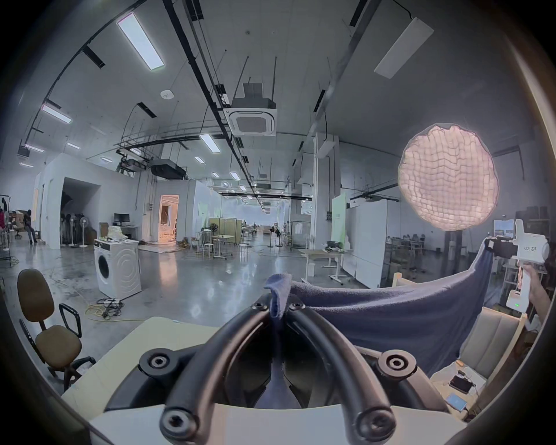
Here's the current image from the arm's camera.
Q: nearer the camera? pixel 170,290 or pixel 244,288
Tell me briefly.
A: Pixel 170,290 is closer.
Q: From where this photo was taken, how far away is pixel 354,226? Roughly is fine. Tell me briefly.
A: I'd estimate 3.9 meters.
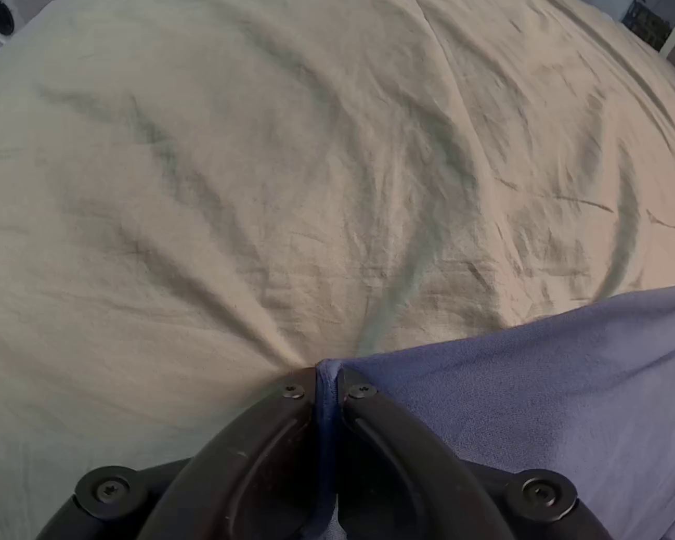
Q: nearer the camera? pixel 174,174 or pixel 183,12
Tell me briefly.
A: Pixel 174,174 is closer.
Q: From where this photo was taken, how far away is pixel 94,387? Roughly is fine. Tell me briefly.
A: I'd estimate 0.1 meters.
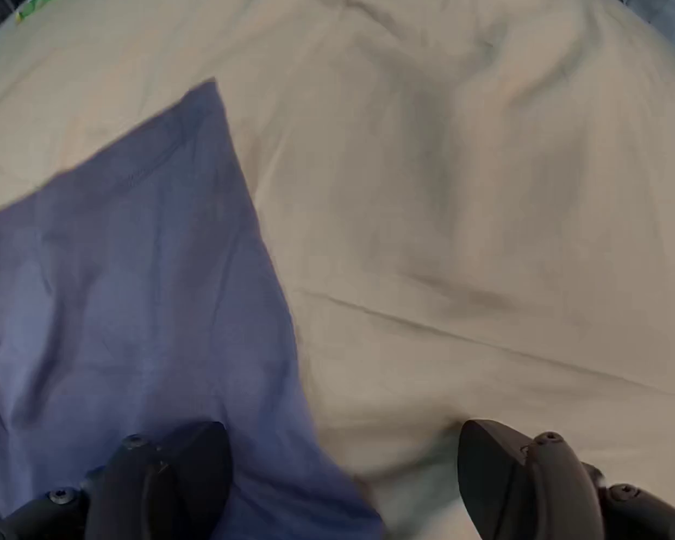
Q: nearer the camera? pixel 452,76 or pixel 458,424
Tell me briefly.
A: Pixel 458,424 is closer.
Q: From where this photo was taken, how far away is pixel 493,396? Roughly is fine. Tell me briefly.
A: I'd estimate 0.1 meters.
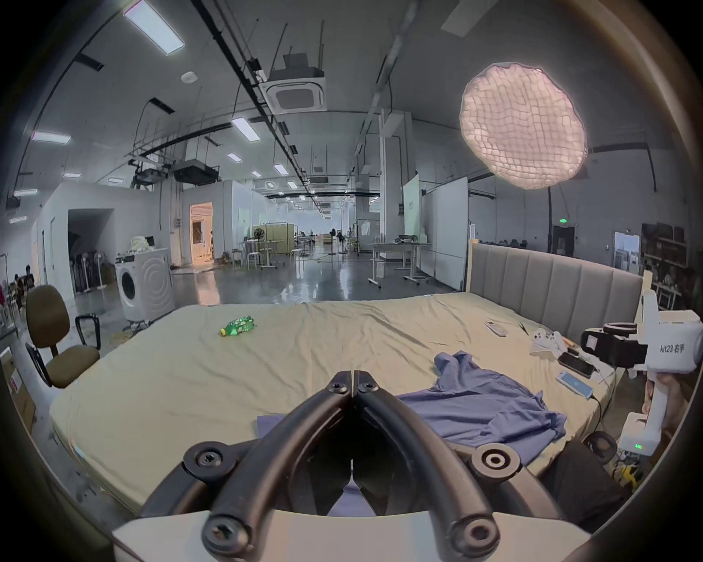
Q: nearer the camera? pixel 316,182 or pixel 263,286
Tell me briefly.
A: Pixel 263,286 is closer.
Q: From where this photo was taken, how far away is pixel 301,144? Roughly is fine. Tell me briefly.
A: I'd estimate 6.7 meters.
